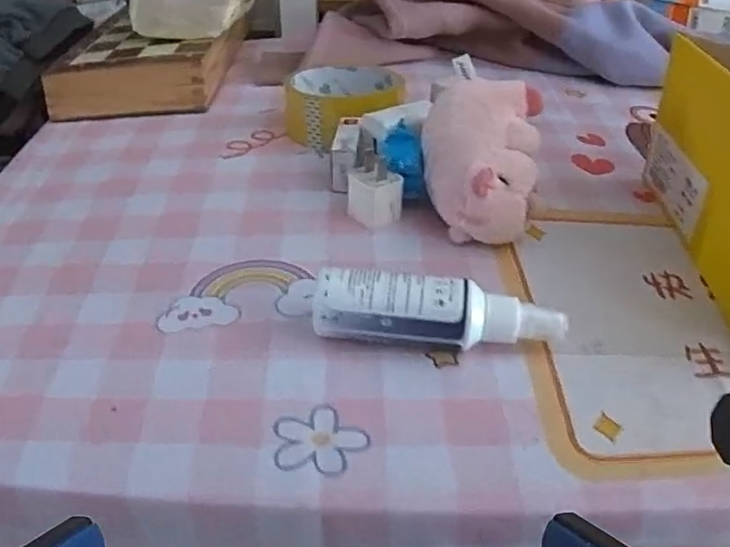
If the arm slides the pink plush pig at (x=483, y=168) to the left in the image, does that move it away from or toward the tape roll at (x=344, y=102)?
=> Toward
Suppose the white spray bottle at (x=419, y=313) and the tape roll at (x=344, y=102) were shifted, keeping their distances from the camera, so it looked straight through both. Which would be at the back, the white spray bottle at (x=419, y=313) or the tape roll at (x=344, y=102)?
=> The tape roll
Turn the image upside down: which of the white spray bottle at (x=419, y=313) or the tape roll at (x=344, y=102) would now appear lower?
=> The tape roll
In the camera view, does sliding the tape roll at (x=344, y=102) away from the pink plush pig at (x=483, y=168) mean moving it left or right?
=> Left
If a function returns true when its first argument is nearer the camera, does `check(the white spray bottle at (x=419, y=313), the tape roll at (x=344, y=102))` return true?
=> Yes
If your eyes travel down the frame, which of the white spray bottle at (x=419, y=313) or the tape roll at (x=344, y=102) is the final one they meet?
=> The white spray bottle
